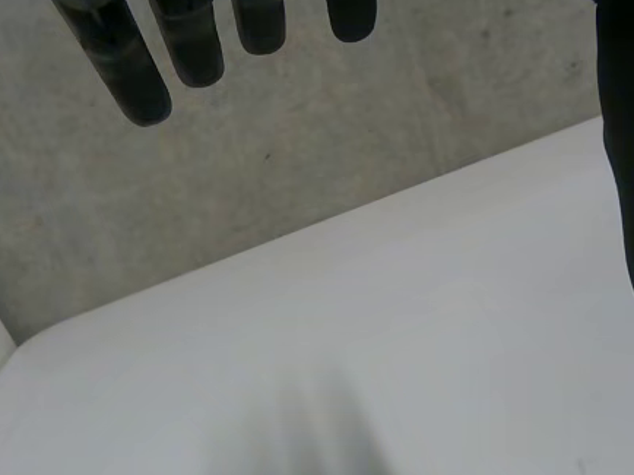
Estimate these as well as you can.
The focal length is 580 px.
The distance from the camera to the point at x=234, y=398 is 0.398 m.
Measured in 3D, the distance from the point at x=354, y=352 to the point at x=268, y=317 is 0.125 m.
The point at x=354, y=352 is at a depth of 0.402 m.
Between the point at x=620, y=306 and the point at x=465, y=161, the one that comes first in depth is the point at x=620, y=306.
